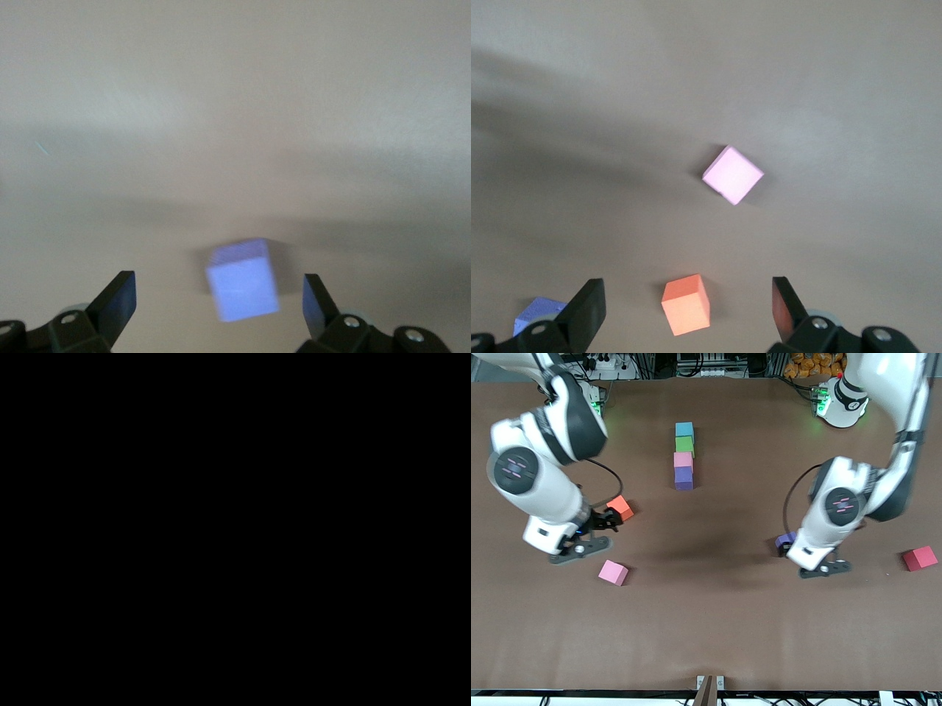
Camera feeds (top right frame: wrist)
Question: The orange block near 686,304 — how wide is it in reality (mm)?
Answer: 77 millimetres

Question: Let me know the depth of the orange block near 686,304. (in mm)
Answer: 435 millimetres

